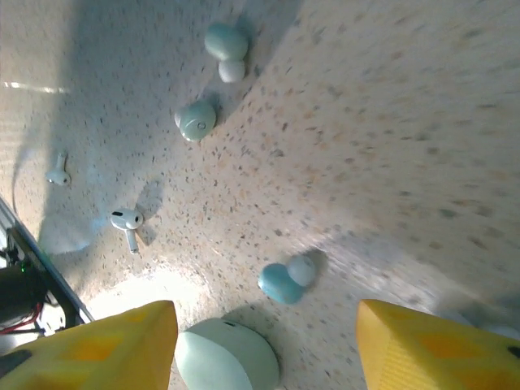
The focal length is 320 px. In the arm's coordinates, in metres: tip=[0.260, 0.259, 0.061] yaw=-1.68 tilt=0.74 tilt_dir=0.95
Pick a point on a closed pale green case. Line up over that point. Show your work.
Closed pale green case: at (228, 354)
Going straight down, the gripper lands at: (339, 269)
Offset right in the picture: about -0.044 m
Offset up in the picture: about -0.045 m
Picture right, in the arm's axes = (cos(yaw), sin(yaw)) = (cos(-1.68), sin(-1.68)) = (-0.109, -0.994)
Picture up, in the arm's axes = (-sin(yaw), cos(yaw)) = (0.994, -0.109)
Move = offset right * picture right + offset up * picture up = -0.044 * (-0.109, -0.994) + (-0.045) * (0.994, -0.109) = (-0.040, 0.049) m
New position = tip + move = (0.260, 0.259) + (-0.040, 0.049) = (0.220, 0.308) m
Length of the move = sqrt((-0.040)^2 + 0.049^2) = 0.063 m
Lined up already (within 0.02 m)? 0.063 >= 0.02, so no
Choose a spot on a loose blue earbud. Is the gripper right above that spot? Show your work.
Loose blue earbud: at (282, 283)
Going straight down, the gripper lands at: (339, 269)
Offset right in the picture: about -0.021 m
Offset up in the picture: about -0.007 m
Picture right, in the arm's axes = (cos(yaw), sin(yaw)) = (cos(-1.68), sin(-1.68)) = (-0.109, -0.994)
Picture up, in the arm's axes = (-sin(yaw), cos(yaw)) = (0.994, -0.109)
Move = offset right * picture right + offset up * picture up = -0.021 * (-0.109, -0.994) + (-0.007) * (0.994, -0.109) = (-0.005, 0.022) m
New position = tip + move = (0.260, 0.259) + (-0.005, 0.022) = (0.255, 0.281) m
Length of the move = sqrt((-0.005)^2 + 0.022^2) = 0.023 m
Lined up (within 0.02 m)? 0.023 >= 0.02, so no
